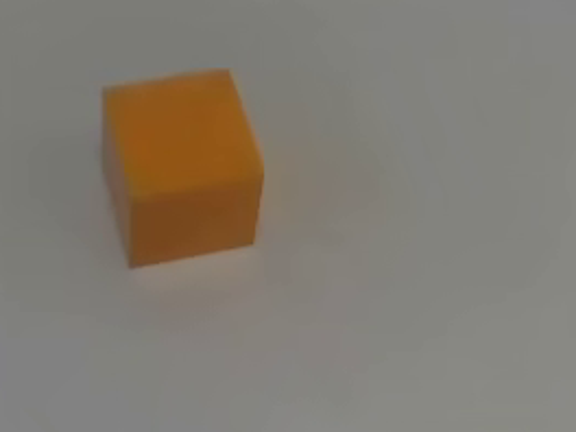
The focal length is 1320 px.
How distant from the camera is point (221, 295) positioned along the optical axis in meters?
0.33

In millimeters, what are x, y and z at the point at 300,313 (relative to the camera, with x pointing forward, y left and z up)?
(331, -3, -24)

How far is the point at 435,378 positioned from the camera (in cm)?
32.6

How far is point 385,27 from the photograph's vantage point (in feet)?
1.26

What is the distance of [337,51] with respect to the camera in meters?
0.38

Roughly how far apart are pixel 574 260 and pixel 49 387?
0.454 feet

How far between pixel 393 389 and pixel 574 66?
11.9 centimetres

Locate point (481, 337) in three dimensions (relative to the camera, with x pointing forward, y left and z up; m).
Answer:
(0.334, -0.048, -0.030)

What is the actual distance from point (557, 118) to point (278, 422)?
0.404ft

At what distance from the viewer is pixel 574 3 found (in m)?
0.40

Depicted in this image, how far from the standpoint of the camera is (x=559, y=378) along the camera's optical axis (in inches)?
12.99

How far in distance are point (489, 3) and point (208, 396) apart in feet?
0.50

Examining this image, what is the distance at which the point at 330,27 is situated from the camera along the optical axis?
0.38 metres

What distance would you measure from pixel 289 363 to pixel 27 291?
67 millimetres

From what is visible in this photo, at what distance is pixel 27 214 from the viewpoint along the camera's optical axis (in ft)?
1.11

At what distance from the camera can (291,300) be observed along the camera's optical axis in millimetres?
333

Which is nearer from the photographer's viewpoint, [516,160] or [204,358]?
[204,358]

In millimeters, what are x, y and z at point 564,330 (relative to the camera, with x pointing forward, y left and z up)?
(337, -69, -28)

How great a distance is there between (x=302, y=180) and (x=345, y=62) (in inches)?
1.71
